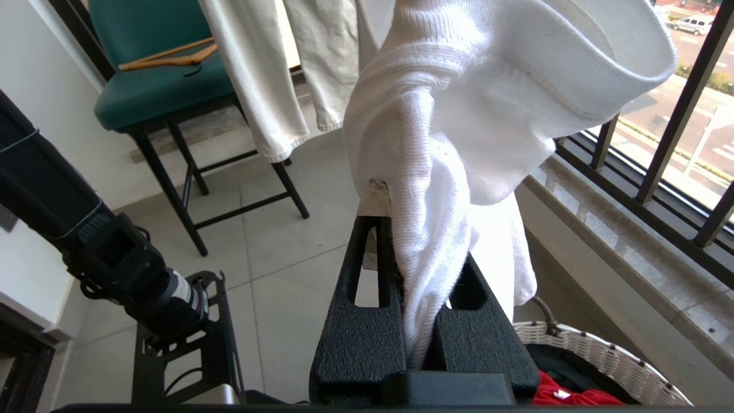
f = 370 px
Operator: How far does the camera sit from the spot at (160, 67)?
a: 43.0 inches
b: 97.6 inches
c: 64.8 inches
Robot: a
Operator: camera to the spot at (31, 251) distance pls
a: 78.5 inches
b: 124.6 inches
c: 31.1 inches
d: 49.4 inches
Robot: d
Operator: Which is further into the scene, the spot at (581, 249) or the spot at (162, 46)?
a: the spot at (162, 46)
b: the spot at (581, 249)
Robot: a
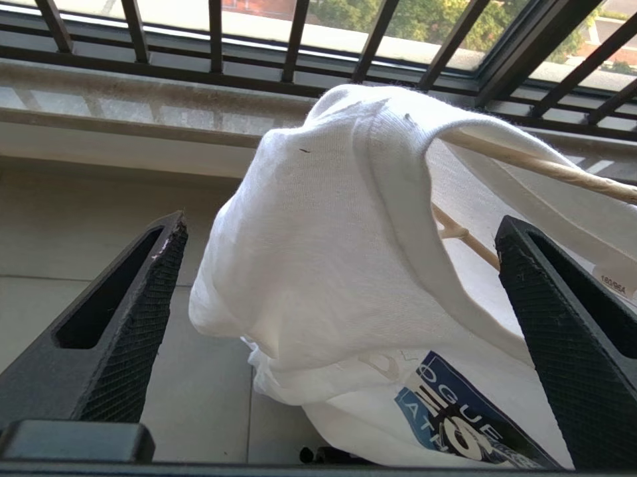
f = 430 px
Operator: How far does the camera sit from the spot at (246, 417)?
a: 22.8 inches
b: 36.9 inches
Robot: b
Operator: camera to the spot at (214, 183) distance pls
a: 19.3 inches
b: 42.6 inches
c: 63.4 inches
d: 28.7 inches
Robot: b
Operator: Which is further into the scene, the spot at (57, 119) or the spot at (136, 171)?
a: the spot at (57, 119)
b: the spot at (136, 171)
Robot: b
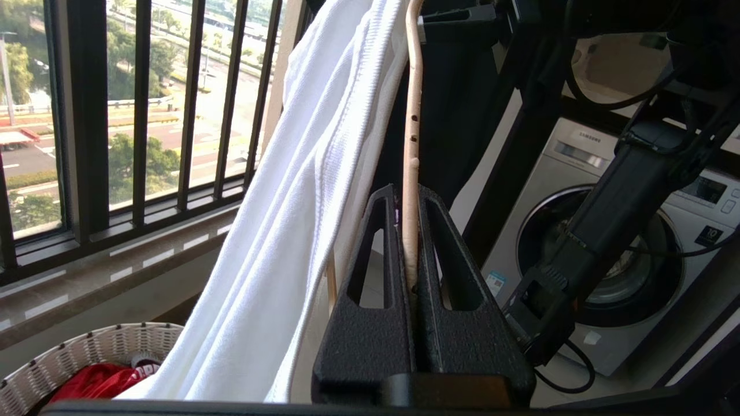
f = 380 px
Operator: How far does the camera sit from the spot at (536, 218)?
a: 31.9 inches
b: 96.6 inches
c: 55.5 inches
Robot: c
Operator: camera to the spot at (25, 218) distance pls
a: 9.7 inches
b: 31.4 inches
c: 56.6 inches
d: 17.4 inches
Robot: b
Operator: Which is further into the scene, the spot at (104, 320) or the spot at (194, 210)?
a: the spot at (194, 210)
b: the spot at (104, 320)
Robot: a
